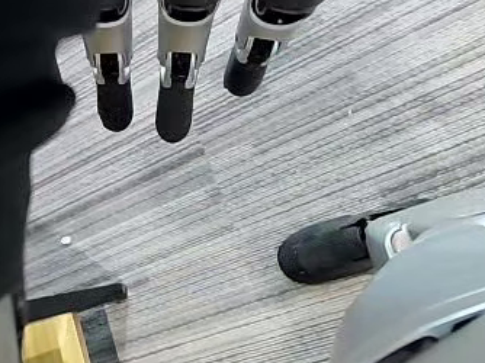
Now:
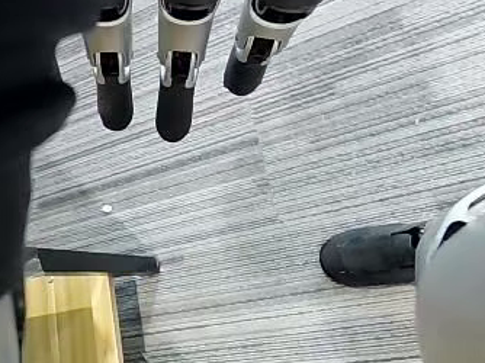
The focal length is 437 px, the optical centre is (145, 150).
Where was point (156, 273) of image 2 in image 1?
[123, 299]
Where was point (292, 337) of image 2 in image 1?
[264, 343]
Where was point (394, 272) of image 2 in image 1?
[348, 265]
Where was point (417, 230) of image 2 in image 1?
[364, 221]
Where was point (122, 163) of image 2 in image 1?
[74, 191]
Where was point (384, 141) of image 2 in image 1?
[322, 136]
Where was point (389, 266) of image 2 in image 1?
[343, 260]
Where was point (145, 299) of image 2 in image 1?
[117, 327]
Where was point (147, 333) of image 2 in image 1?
[123, 360]
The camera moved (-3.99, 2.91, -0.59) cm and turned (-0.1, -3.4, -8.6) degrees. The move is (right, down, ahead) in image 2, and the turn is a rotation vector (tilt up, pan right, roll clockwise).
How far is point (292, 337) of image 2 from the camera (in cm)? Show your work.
Same point in image 1: (264, 343)
Lens distortion: small
With the camera's turn undone = (264, 343) rotated by (0.1, 3.4, 8.6) degrees = (261, 363)
Shift in x = 261 − 292 = -31 px
Pixels from centre = 261 − 145 = 116 px
Depth = (focal length × move right − pixels from centre × move ahead) / shift = (437 × (-3.99) − 116 × (-0.59)) / (-31) = (-1743.63 − (-68.44)) / (-31) = -1675.19 / (-31) = 54.0 cm
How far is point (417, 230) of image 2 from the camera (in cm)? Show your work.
Same point in image 1: (364, 221)
Lens distortion: small
With the camera's turn undone = (364, 221) rotated by (0.1, 3.4, 8.6) degrees = (384, 257)
Shift in x = 384 − 417 = -33 px
Pixels from centre = 384 − 145 = 239 px
Depth = (focal length × move right − pixels from centre × move ahead) / shift = (437 × (-3.99) − 239 × (-0.59)) / (-33) = (-1743.63 − (-141.01)) / (-33) = -1602.62 / (-33) = 48.6 cm
